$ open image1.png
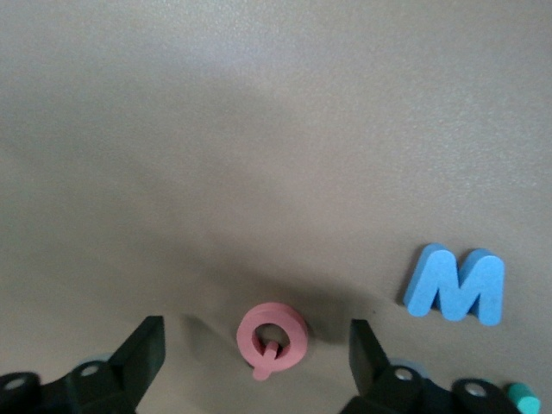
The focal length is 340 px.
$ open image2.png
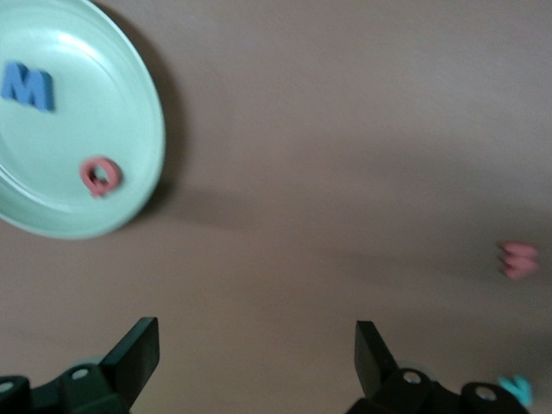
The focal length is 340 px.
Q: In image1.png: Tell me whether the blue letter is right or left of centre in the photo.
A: right
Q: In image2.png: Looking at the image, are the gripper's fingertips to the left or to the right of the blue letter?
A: right
